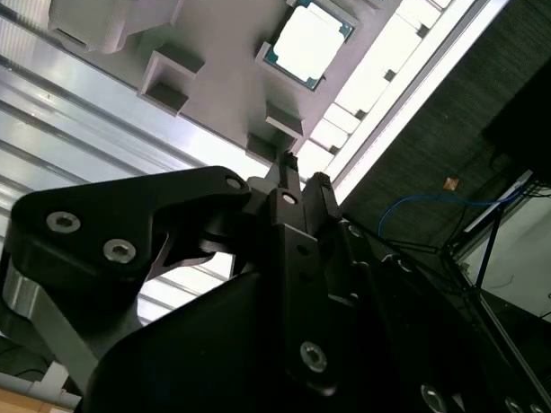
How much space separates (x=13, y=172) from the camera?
0.34 metres

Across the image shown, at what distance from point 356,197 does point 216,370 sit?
1.23 meters

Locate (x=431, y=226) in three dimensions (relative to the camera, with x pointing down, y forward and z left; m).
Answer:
(0.075, 1.315, -0.576)

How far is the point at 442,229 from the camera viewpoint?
1.32 m

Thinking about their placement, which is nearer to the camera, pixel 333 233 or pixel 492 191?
pixel 333 233

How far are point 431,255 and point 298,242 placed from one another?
1407 mm

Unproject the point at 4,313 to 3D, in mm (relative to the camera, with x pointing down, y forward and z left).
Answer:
(24, 77, 60)

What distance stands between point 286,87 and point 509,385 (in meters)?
0.26

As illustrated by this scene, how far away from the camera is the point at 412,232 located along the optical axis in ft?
4.36

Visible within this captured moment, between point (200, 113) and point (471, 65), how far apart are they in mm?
1002

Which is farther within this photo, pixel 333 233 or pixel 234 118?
pixel 234 118

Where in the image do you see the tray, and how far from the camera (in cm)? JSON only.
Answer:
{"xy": [226, 48], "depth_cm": 28.0}

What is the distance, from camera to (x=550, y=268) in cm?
128.0

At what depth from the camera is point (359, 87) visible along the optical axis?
0.989 ft

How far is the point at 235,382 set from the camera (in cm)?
6.1

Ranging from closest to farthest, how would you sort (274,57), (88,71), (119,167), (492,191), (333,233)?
(333,233) < (274,57) < (88,71) < (119,167) < (492,191)

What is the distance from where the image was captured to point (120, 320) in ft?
0.24

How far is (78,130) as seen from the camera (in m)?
0.32

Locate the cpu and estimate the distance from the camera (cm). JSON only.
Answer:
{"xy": [308, 43], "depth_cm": 26.5}
